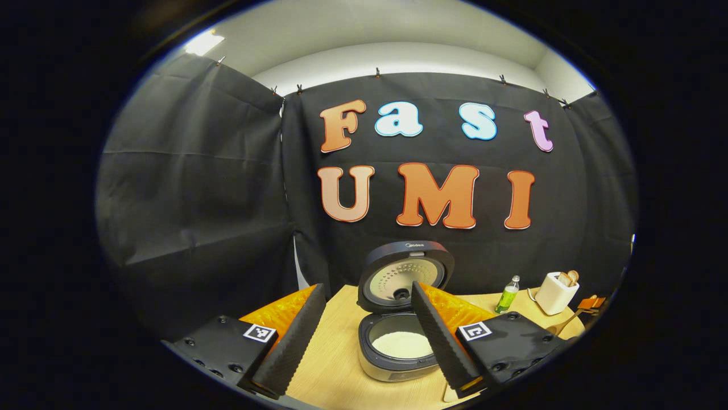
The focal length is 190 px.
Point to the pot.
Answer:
(402, 344)

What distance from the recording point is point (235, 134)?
641mm

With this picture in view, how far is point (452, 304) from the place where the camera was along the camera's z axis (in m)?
0.099

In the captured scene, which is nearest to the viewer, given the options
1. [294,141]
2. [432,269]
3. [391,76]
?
[432,269]

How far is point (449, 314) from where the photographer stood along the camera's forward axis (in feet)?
0.289

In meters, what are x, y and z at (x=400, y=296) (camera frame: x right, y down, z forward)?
(0.086, 0.249, 0.391)

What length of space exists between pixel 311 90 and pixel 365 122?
49.8 centimetres

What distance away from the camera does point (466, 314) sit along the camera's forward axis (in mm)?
81

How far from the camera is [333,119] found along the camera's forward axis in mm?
860

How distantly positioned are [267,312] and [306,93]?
1.255 m

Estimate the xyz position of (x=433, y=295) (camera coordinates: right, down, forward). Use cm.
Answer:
(5.2, 7.7, 11.9)

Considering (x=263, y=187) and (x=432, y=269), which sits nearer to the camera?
(x=432, y=269)

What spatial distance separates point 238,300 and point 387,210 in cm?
86.2

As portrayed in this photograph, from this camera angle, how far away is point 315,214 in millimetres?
996

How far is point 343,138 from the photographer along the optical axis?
850 mm

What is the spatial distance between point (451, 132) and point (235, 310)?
53.59 inches

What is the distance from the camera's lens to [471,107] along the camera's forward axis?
2.108 ft

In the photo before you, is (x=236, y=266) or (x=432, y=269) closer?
(x=432, y=269)
